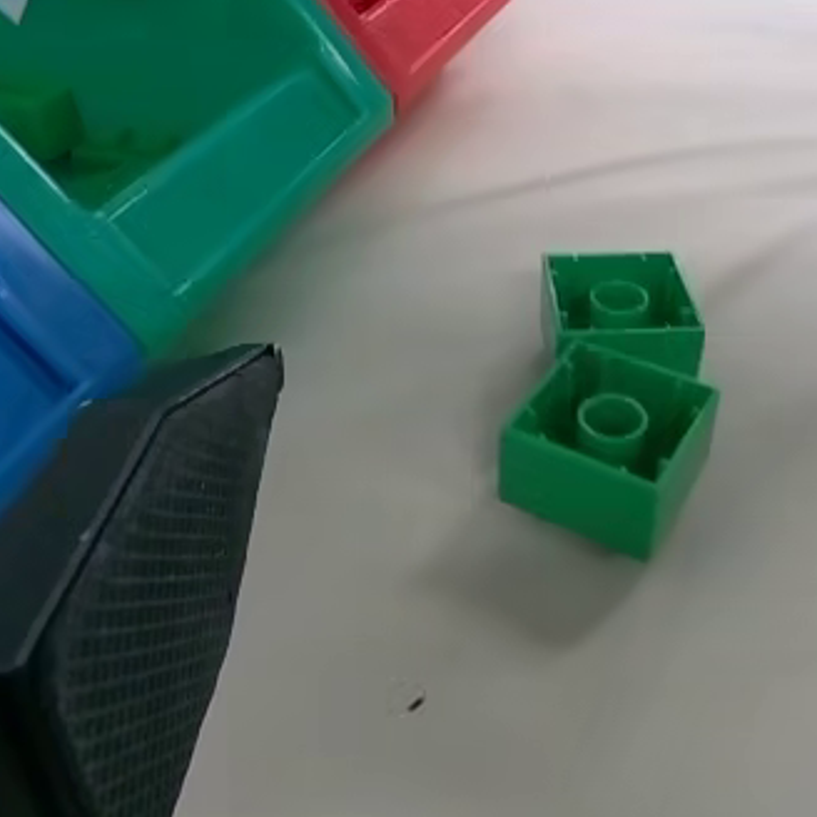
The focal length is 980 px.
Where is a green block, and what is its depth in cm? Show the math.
Location: (604, 454)
Edge pixels: (569, 527), (639, 362)
Size in the image = √((639 - 569)² + (527 - 362)²) = 179 px
Real size ≈ 3.5 cm
Distance from the camera = focal length × real size / size in the image = 980 × 3.5 / 179 = 19.2 cm
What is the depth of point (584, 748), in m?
0.15
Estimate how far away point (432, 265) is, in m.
0.26
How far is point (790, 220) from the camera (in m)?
0.28
